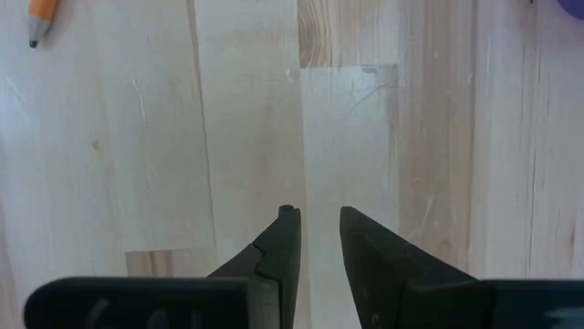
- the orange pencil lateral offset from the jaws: left 11.5cm
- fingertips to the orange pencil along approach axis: 3.9cm
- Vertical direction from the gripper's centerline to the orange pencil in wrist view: up
